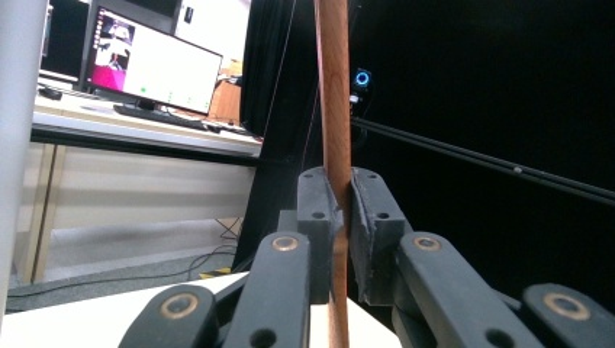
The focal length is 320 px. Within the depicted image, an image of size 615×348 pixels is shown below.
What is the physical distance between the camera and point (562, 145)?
3.160 feet

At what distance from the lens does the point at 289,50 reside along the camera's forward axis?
1.332 metres

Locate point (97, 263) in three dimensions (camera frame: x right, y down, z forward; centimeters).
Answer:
(-99.8, 42.3, 148.1)

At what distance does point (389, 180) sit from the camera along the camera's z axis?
132.8 centimetres

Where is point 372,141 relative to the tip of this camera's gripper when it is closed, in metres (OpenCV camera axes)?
(0.275, -0.153, 1.292)

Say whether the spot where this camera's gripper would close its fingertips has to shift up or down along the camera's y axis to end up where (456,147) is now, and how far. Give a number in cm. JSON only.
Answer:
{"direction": "up", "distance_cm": 10.5}

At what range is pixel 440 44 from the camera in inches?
47.78

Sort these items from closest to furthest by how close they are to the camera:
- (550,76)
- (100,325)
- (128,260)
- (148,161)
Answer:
(100,325) → (550,76) → (148,161) → (128,260)

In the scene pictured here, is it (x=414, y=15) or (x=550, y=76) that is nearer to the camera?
(x=550, y=76)

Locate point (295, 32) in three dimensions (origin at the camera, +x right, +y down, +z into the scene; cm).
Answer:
(-5.5, -59.7, 132.4)

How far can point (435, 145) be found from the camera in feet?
3.882

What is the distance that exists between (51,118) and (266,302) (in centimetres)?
133.7

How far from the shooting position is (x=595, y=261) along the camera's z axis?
0.900 metres

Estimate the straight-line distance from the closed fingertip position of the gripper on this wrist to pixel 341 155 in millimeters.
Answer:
21

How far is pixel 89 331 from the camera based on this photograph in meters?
0.387

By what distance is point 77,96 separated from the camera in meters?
1.431

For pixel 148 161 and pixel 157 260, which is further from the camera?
pixel 157 260

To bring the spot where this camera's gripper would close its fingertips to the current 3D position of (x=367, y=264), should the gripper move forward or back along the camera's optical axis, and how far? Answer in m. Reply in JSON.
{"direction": "back", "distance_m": 0.033}

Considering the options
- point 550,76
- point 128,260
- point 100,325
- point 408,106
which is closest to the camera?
point 100,325

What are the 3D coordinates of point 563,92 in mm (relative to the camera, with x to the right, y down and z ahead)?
(789, -253, 964)

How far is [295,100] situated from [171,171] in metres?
0.693

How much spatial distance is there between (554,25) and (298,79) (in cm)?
92.0

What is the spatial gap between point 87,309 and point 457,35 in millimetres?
1340

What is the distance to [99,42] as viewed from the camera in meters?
1.365

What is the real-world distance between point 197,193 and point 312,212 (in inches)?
66.81

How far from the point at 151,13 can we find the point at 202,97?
3206 millimetres
